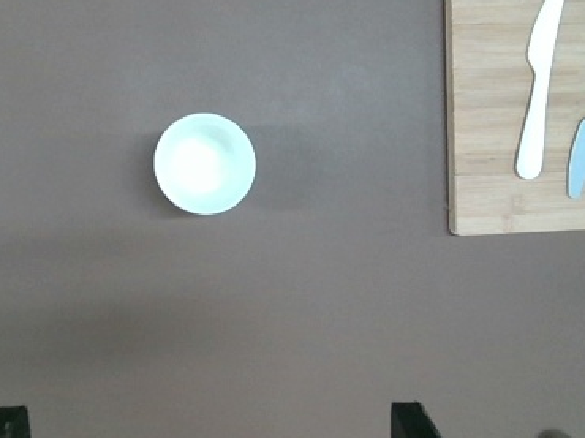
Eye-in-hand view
Q: How far back from the lens is the point at (60,411)?
A: About 54.2 cm
Q: Depth reading at the point at (212,350)?
A: About 55.5 cm
Q: At what distance from the camera does the point at (252,389) appear?
A: About 56.3 cm
Q: Guess how far the point at (443,258) is from the lens.
A: About 57.4 cm
Q: What's the range from the camera to the point at (255,361)?
A: About 56.1 cm
Q: From where this photo was taken, how far away is the point at (380,196)?
A: About 56.1 cm
